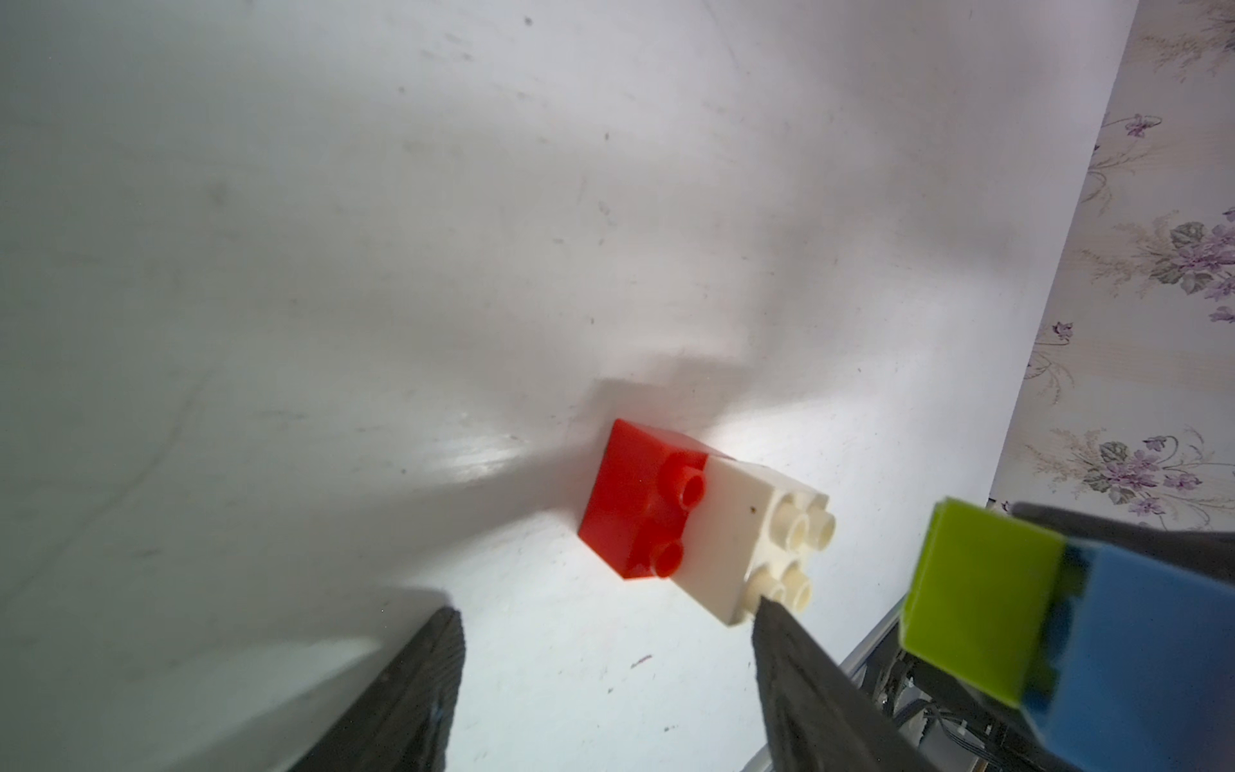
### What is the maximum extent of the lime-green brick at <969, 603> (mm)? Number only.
31

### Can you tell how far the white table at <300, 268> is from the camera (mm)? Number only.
62

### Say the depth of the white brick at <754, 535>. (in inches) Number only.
3.7

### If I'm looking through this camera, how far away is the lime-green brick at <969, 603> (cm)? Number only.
8.5

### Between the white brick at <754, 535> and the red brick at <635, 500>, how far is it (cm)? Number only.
2.7

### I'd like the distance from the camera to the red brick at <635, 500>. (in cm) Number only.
10.2

